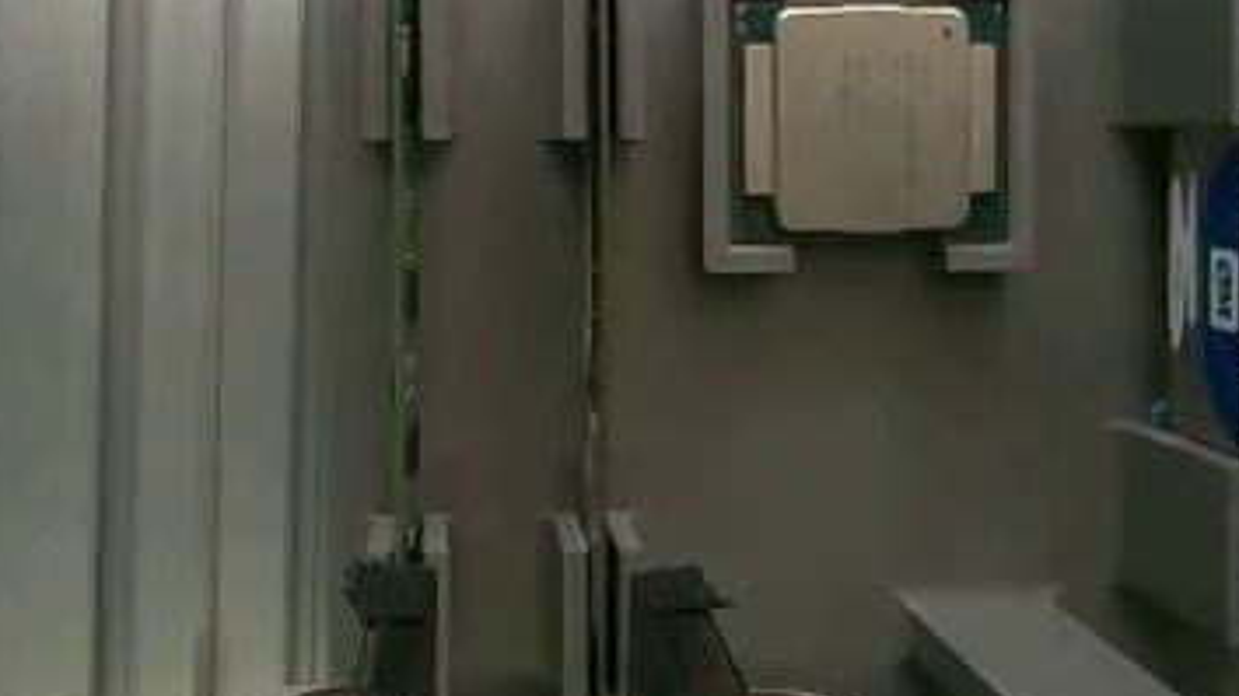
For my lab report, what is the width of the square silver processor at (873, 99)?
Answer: 3.8 cm
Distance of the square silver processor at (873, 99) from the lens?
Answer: 26.2 cm
